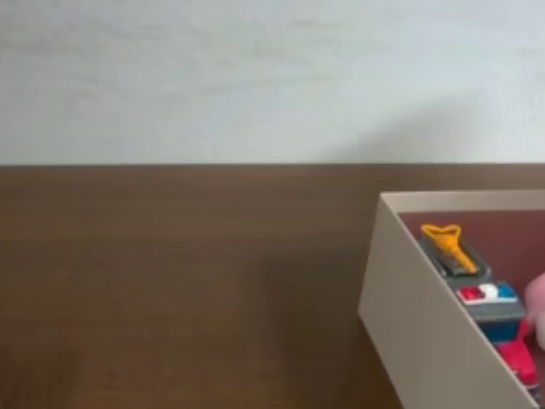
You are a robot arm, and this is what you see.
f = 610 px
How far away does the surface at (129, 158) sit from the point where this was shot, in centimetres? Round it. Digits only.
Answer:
61
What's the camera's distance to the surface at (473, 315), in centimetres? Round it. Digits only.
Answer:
31
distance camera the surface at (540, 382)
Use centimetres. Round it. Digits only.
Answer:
37
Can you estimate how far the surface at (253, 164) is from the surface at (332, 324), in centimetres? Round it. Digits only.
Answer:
27
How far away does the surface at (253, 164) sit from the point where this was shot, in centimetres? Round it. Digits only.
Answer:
63
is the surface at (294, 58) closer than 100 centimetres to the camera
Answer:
yes
